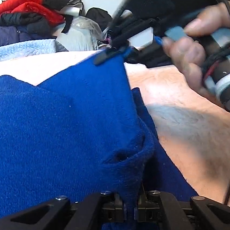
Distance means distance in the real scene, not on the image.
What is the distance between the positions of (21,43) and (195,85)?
0.83 meters

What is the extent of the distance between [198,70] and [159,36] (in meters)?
0.07

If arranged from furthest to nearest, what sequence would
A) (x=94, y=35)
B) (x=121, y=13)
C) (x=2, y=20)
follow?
(x=94, y=35)
(x=2, y=20)
(x=121, y=13)

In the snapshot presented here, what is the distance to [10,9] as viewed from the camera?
1.32 m

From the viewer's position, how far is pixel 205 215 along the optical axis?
0.228ft

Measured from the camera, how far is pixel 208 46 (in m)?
0.14

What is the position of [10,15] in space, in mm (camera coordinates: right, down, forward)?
(-831, -792, 1306)

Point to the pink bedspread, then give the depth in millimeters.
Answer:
(226,127), 250 millimeters

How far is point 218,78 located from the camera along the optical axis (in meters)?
0.13

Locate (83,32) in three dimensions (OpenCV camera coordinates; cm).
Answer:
(-28.3, -72.0, 166.6)

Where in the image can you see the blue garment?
[44,127]

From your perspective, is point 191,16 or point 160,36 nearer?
point 191,16

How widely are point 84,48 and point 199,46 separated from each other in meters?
1.67

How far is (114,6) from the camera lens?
6.410 ft

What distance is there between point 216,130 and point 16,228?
25.1cm

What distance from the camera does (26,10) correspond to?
51.48 inches

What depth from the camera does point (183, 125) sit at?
0.831 ft

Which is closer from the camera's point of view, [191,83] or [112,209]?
[112,209]

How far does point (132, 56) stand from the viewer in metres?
0.25
